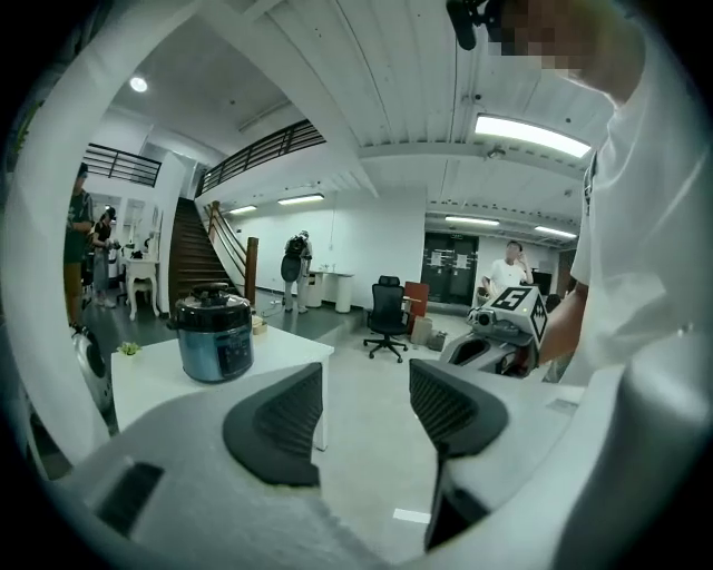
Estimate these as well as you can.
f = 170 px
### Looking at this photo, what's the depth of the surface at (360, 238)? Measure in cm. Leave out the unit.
346

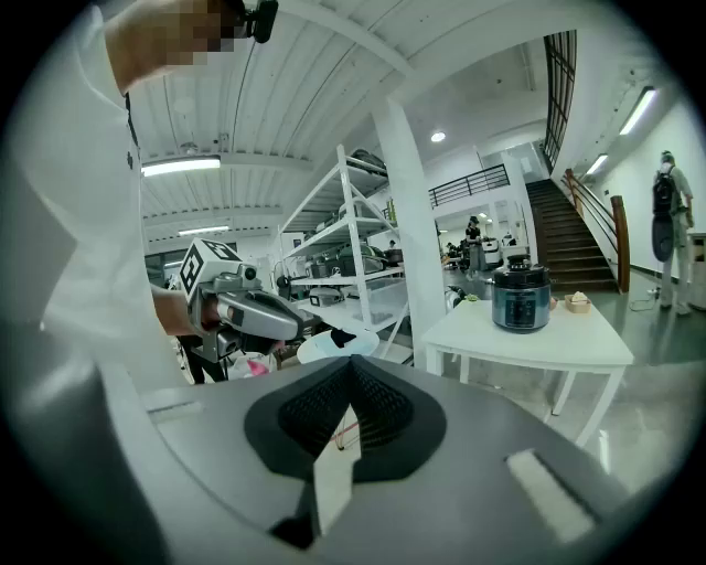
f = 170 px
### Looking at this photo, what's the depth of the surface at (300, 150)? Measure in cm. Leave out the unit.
204

